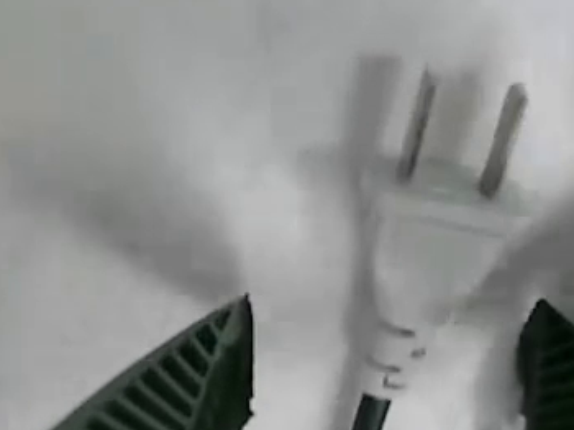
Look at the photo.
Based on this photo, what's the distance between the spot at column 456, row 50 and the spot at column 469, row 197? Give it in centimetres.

2 cm

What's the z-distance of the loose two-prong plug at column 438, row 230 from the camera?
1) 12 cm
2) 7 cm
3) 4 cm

1

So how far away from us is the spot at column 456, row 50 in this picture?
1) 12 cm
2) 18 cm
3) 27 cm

1

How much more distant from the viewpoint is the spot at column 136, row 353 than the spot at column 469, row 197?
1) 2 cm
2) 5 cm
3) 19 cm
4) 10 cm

1

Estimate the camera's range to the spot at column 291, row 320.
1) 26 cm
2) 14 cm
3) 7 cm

2

